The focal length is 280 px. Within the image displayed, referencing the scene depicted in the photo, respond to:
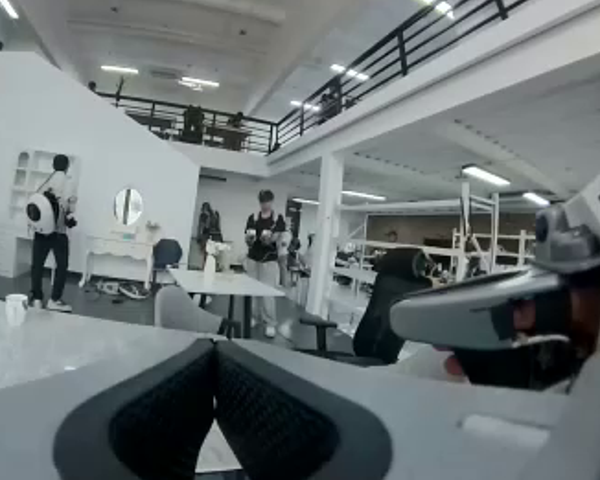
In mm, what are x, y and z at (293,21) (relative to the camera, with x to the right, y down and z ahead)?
(150, -4820, 5179)

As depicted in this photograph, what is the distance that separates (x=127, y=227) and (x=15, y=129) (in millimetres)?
2401

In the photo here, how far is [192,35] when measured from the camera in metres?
5.550

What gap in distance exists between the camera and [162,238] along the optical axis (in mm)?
3880

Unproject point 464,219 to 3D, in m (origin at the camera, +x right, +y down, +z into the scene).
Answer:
(1.404, -0.141, 2.349)

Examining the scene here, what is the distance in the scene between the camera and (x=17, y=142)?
8.197 ft

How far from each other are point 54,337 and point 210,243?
1.133 meters

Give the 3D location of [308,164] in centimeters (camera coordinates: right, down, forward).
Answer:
(18.0, -134.2, 494.9)

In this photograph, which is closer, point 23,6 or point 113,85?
point 23,6

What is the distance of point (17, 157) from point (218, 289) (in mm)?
3896

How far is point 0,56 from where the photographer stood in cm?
210.3

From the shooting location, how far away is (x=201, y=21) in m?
5.211

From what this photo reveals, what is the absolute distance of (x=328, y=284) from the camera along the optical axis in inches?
164.42

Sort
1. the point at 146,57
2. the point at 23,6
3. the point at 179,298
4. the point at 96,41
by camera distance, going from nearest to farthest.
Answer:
the point at 179,298
the point at 23,6
the point at 96,41
the point at 146,57

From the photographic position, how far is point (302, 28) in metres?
4.885

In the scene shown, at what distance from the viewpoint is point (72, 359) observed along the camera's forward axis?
573 millimetres

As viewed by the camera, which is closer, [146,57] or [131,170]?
[131,170]

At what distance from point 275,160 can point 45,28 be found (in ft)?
20.235

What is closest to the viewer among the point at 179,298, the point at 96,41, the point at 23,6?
the point at 179,298

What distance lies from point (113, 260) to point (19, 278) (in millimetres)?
1390

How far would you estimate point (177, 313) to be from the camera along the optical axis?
4.462 ft

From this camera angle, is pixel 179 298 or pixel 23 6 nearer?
pixel 179 298

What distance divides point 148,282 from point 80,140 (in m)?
2.416
